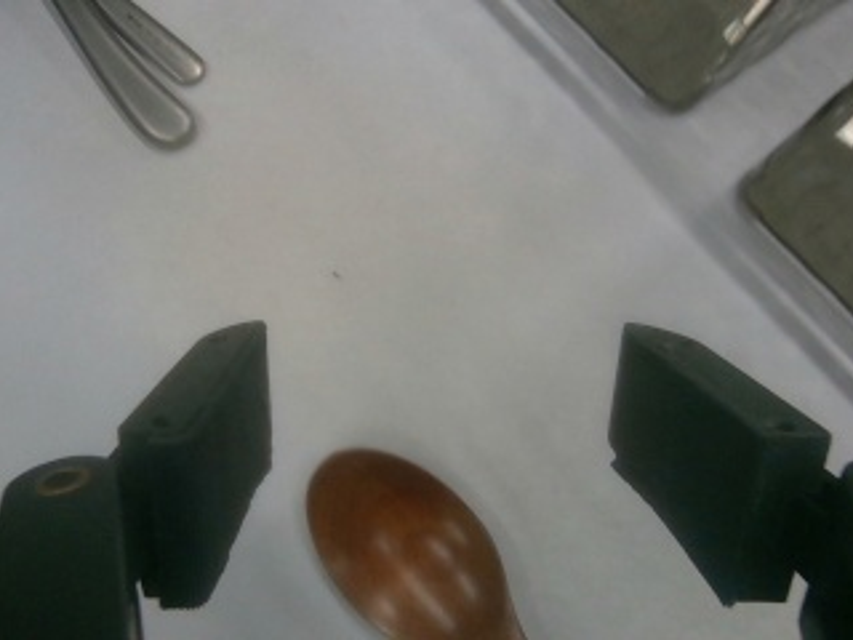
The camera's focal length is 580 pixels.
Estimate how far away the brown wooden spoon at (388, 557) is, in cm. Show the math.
Real size ≈ 4.5 cm
Edge pixels: (328, 576), (486, 528)
Size in the image = √((486 − 328)² + (576 − 528)²) = 165 px
Depth = focal length × real size ÷ size in the image = 580 × 4.5 ÷ 165 = 15.8 cm
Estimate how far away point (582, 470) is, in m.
0.179
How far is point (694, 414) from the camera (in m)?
0.079
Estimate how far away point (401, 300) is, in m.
0.194
